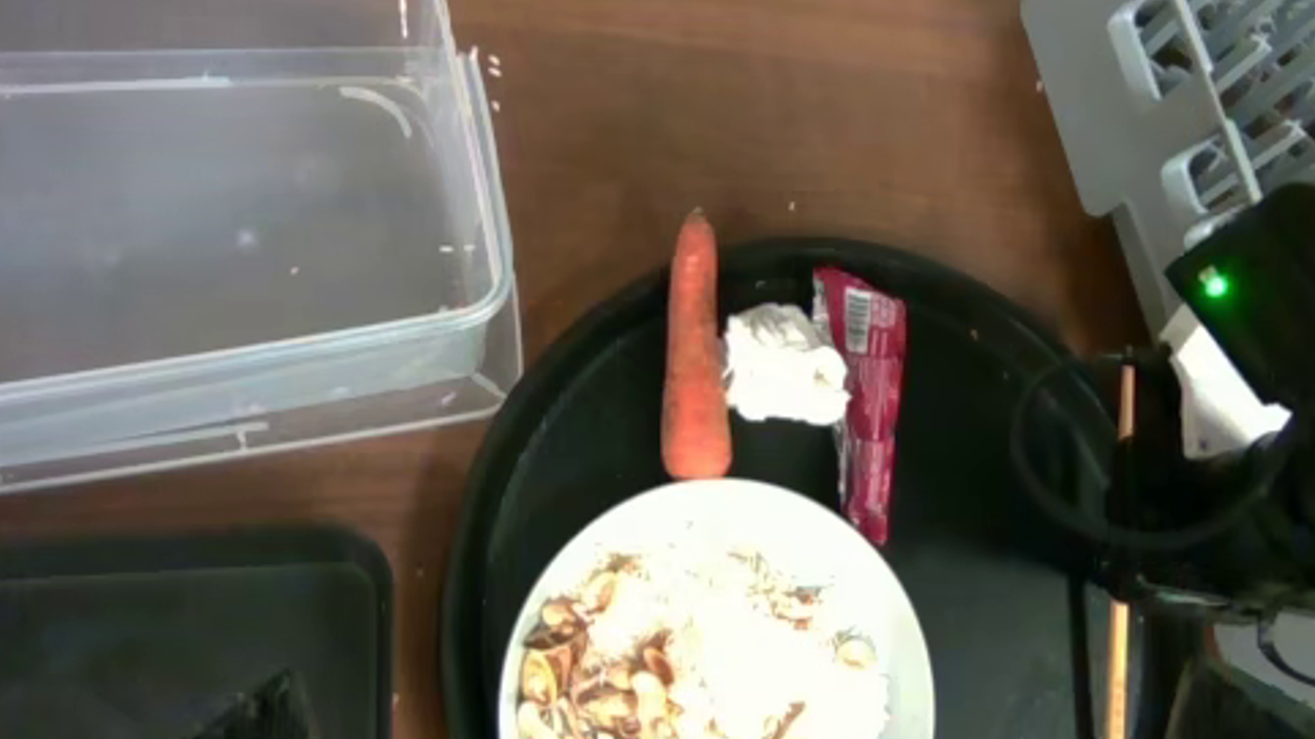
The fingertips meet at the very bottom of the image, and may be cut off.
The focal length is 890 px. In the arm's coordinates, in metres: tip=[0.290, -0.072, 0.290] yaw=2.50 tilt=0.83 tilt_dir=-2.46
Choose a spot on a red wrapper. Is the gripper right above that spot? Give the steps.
Red wrapper: at (860, 404)
Going straight down, the gripper lands at: (554, 709)
Gap right in the image ≈ 0.135 m
Gap up in the image ≈ 0.143 m
Image right, in the arm's axes = (cos(yaw), sin(yaw)) = (cos(2.50), sin(2.50)) = (-0.801, 0.598)
Image up, in the arm's axes = (-sin(yaw), cos(yaw)) = (-0.598, -0.801)
Move = gap right × image right + gap up × image up = 0.135 × (-0.801, 0.598) + 0.143 × (-0.598, -0.801) = (-0.194, -0.034) m
New position = tip + move = (0.290, -0.072) + (-0.194, -0.034) = (0.096, -0.106) m
Length of the move = √((-0.194)² + (-0.034)²) = 0.197 m
Lined up (within 0.02 m)? 0.197 ≥ 0.02, so no
